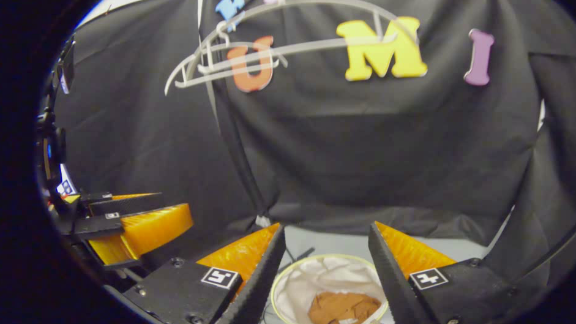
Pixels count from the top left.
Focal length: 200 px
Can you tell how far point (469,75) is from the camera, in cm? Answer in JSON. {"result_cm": 45.1}
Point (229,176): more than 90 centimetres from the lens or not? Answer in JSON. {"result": true}
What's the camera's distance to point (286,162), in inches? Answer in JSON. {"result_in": 41.4}
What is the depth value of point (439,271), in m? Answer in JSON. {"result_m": 0.057}
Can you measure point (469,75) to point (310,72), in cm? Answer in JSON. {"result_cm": 68.9}
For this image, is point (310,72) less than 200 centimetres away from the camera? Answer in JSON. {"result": true}
